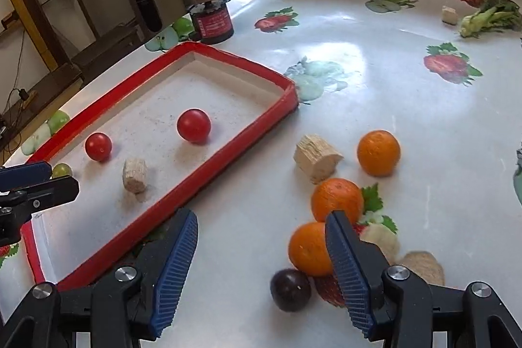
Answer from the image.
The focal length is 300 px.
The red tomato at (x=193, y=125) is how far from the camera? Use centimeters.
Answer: 27.3
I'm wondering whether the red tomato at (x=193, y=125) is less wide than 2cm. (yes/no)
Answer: No.
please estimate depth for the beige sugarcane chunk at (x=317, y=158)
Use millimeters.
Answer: 218
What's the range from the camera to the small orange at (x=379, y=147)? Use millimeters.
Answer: 208
